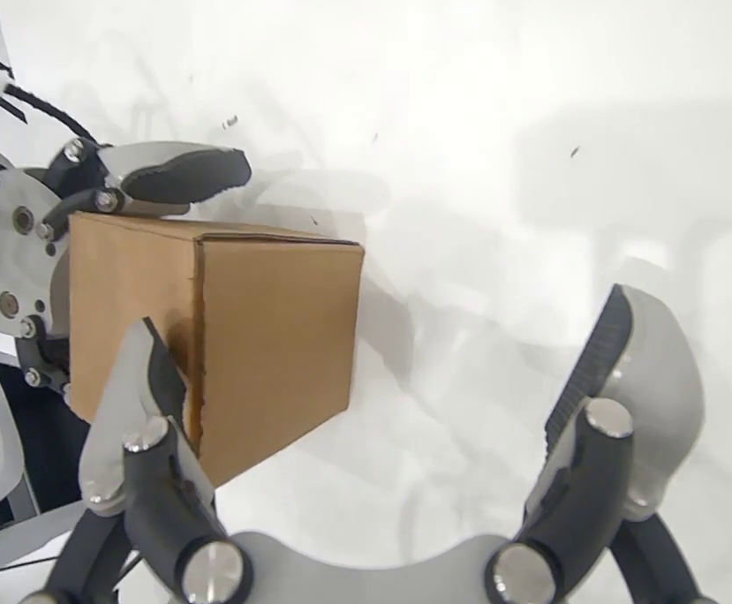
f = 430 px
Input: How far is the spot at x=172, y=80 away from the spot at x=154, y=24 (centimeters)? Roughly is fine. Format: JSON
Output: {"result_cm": 4}
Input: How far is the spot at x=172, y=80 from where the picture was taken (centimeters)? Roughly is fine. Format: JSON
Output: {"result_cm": 23}
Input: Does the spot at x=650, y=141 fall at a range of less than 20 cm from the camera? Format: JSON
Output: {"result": true}
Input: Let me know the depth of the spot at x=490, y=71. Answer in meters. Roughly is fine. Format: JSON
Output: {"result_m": 0.14}
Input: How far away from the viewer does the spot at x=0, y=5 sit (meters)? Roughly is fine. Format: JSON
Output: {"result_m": 0.35}
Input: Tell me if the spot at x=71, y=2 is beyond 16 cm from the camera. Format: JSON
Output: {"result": true}
